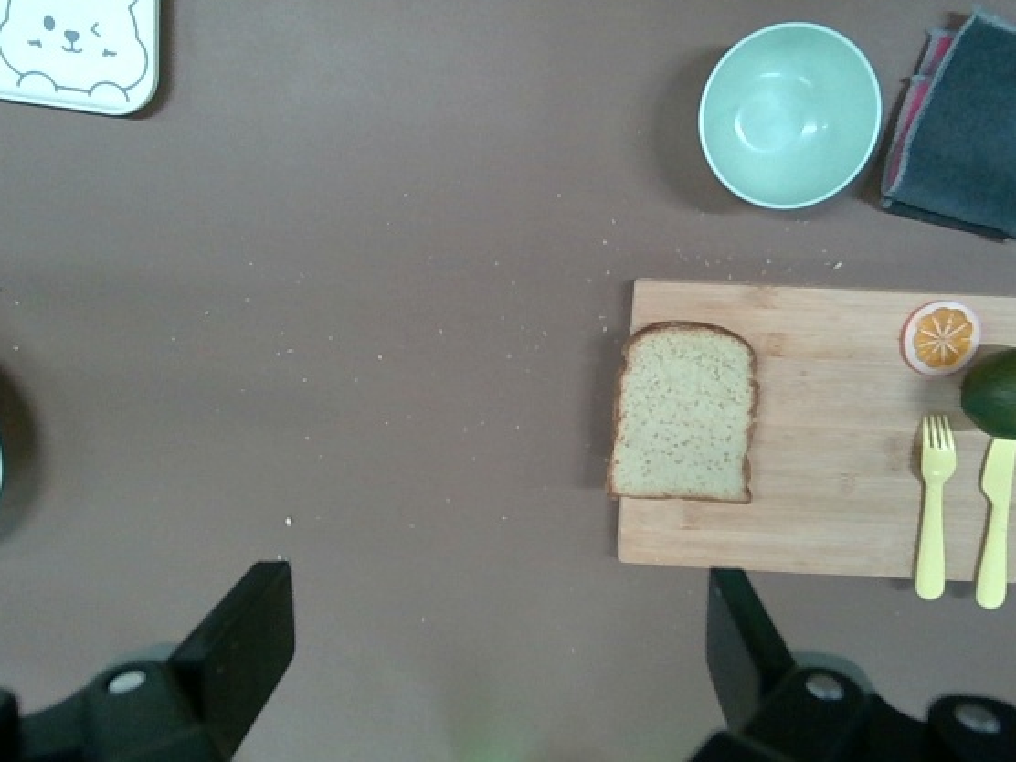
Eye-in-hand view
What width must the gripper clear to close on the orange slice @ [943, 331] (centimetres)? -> roughly 5.7 cm
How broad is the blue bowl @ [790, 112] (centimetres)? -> About 11.8 cm, judging by the image.
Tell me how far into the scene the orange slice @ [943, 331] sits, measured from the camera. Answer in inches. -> The depth is 20.7 in.
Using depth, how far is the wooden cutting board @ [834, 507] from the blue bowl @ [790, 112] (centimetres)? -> roughly 31.1 cm
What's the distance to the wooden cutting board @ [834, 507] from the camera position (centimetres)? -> Maybe 56.7 cm.
